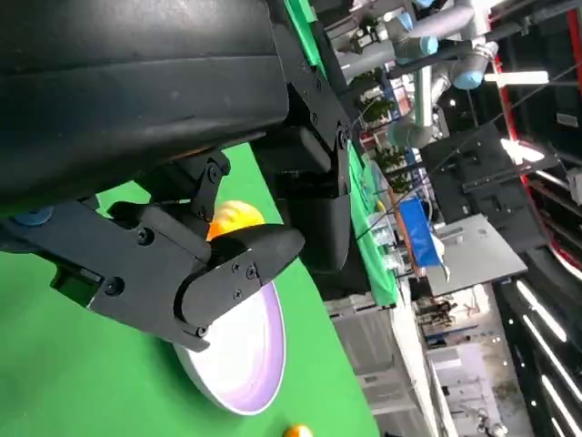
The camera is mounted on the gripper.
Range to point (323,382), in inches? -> 23 in
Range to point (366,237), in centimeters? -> 118 cm
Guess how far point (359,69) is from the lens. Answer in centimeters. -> 182 cm
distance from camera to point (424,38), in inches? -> 62 in
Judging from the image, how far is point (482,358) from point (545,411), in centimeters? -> 85 cm
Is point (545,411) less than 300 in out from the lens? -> Yep
